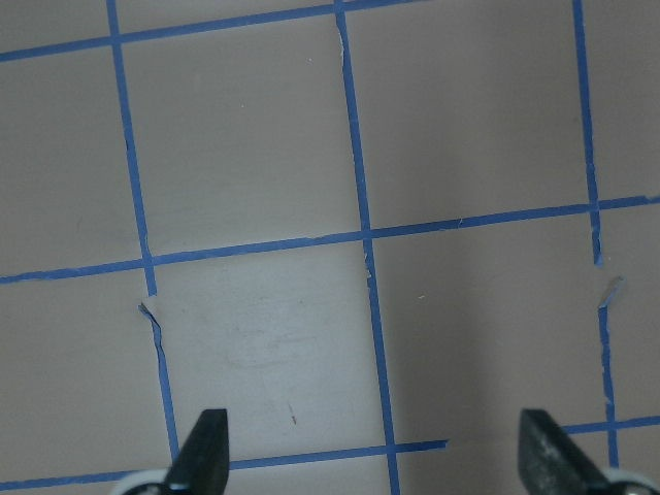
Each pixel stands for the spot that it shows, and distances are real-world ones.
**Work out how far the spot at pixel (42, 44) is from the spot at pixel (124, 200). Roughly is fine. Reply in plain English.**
I get 186 mm.

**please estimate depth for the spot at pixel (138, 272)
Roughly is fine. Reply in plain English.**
About 523 mm from the camera.

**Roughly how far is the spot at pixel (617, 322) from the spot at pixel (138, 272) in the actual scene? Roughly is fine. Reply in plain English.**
They're about 521 mm apart.

